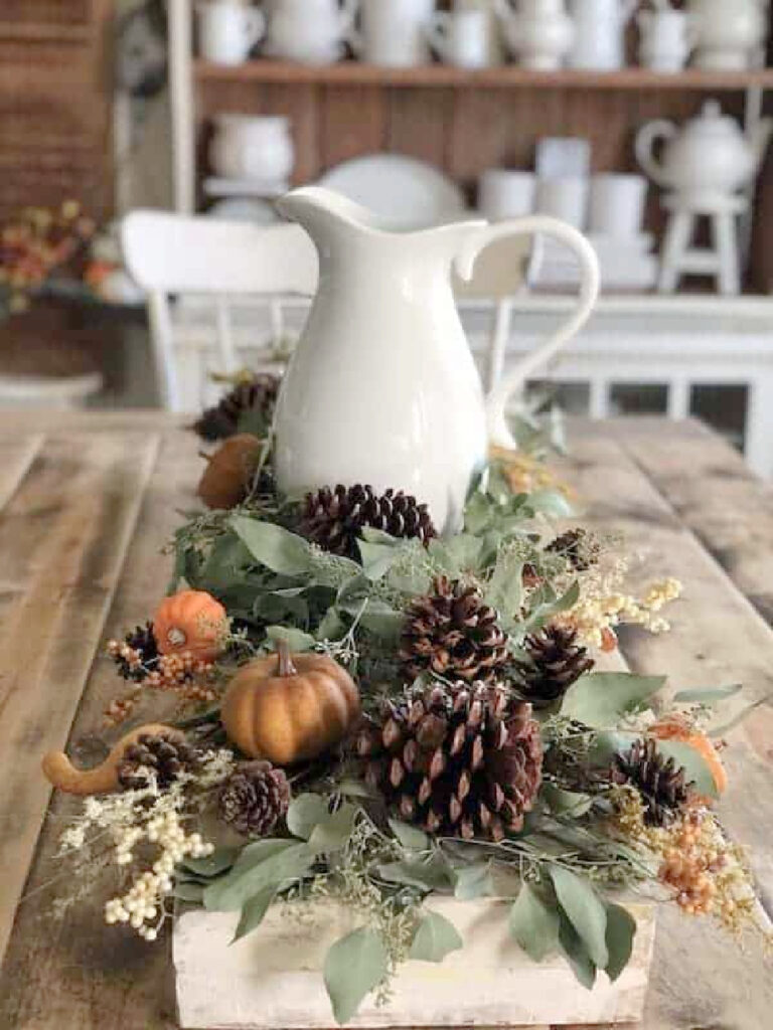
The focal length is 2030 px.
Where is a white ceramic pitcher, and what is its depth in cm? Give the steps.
Location: (397, 356)
Endpoints: (372, 483), (425, 229)
Size in pixels = sqrt((425 - 372)^2 + (483 - 229)^2) = 259 px
Physical size ≈ 18.9 cm
Depth = focal length * physical size / size in pixels = 2030 * 18.9 / 259 = 148.1 cm
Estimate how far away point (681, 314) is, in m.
3.395
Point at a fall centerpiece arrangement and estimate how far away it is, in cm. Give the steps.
Location: (400, 726)
Endpoints: (112, 649), (740, 850)
Size in pixels = sqrt((740 - 112)^2 + (850 - 649)^2) = 659 px
Physical size ≈ 39.0 cm
Depth = focal length * physical size / size in pixels = 2030 * 39.0 / 659 = 120.1 cm
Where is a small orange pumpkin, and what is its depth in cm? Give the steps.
Location: (290, 706)
Endpoints: (221, 720), (358, 692)
Size in pixels = sqrt((358 - 221)^2 + (720 - 692)^2) = 140 px
Physical size ≈ 8.3 cm
Depth = focal length * physical size / size in pixels = 2030 * 8.3 / 140 = 120.3 cm
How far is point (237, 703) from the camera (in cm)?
120.9
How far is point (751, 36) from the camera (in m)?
3.333
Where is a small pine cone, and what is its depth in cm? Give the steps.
Location: (456, 759)
Endpoints: (358, 738), (540, 778)
Size in pixels = sqrt((540 - 358)^2 + (778 - 738)^2) = 186 px
Physical size ≈ 10.2 cm
Depth = focal length * physical size / size in pixels = 2030 * 10.2 / 186 = 111.3 cm
